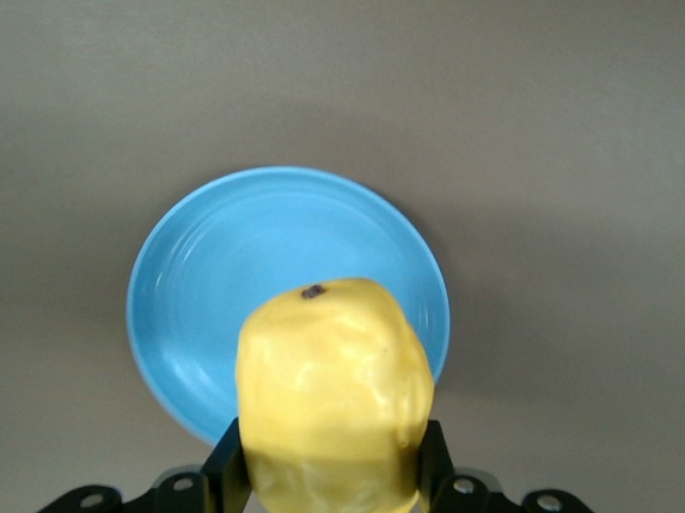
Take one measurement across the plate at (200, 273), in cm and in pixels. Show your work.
True span: about 19.1 cm
Edges: (129, 335), (428, 250)
Span in the image = sqrt((428 - 129)^2 + (335 - 250)^2) = 311 px
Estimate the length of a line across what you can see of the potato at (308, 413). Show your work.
True span: about 5.8 cm
Edges: (240, 418), (432, 406)
Span in the image = sqrt((432 - 240)^2 + (418 - 406)^2) = 192 px
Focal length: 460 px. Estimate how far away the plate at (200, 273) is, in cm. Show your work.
Distance = focal length * true span / span in the image = 460 * 19.1 / 311 = 28.3 cm
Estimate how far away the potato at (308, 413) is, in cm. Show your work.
Distance = focal length * true span / span in the image = 460 * 5.8 / 192 = 13.9 cm
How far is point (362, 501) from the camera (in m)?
0.13
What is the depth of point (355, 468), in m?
0.13
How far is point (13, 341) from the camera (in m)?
0.31
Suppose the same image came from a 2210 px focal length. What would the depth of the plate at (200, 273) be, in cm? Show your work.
Distance = focal length * true span / span in the image = 2210 * 19.1 / 311 = 135.7 cm
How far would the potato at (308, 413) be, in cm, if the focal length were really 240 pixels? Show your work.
Distance = focal length * true span / span in the image = 240 * 5.8 / 192 = 7.2 cm
